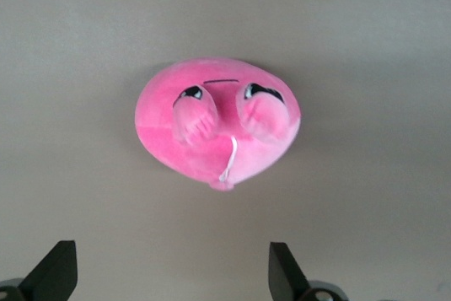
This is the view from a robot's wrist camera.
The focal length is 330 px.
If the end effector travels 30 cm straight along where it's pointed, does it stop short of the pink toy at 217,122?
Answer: no
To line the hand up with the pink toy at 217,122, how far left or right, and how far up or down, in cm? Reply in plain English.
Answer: 3 cm right and 6 cm up, then it's aligned.
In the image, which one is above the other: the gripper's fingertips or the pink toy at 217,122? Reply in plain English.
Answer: In the image, the pink toy at 217,122 is above the gripper's fingertips.
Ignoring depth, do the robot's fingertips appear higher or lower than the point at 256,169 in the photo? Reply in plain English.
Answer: The robot's fingertips are lower in the photo.
